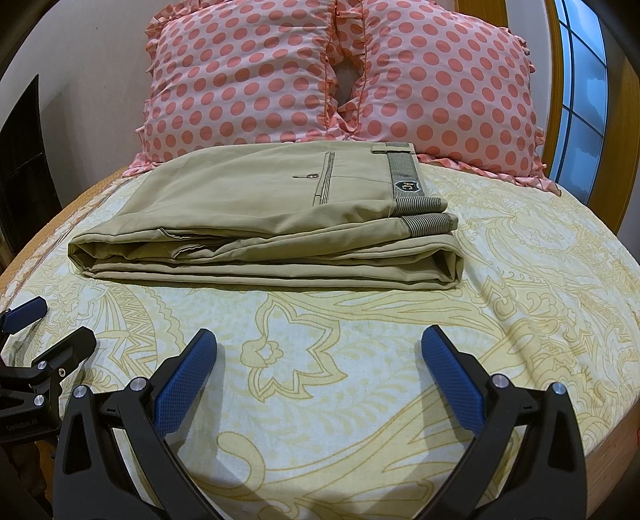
(1) Between the spot at 487,221 and the spot at 250,124, how far is it, in centimetres? Leave out the unit.
Solution: 39.0
(2) Can you estimate how far the spot at 297,94 is from the spot at 244,323, in centimetres? Leave out the unit.
Solution: 40.5
(3) depth from camera for the spot at 244,323
Answer in centimetres. Leave out the unit.
Solution: 12.6
(4) Find the depth of the spot at 487,221. Answer in centimetres. Leave out the unit.
Solution: 20.5
(5) How far apart, point to point, are the spot at 196,168 and the spot at 250,411, in centimetres? Leave out the unit.
Solution: 28.2
(6) Which sits in front relative to the camera, the spot at 250,124 or the spot at 166,374?
Solution: spot at 166,374
